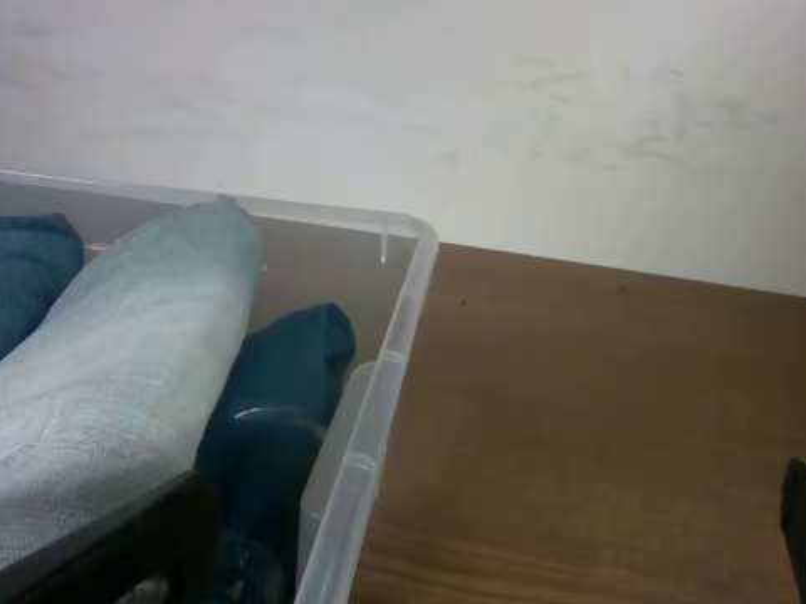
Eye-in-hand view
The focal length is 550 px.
Is the container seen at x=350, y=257 less than 20 inches from the gripper's fingertips? Return a boolean.
Answer:
true
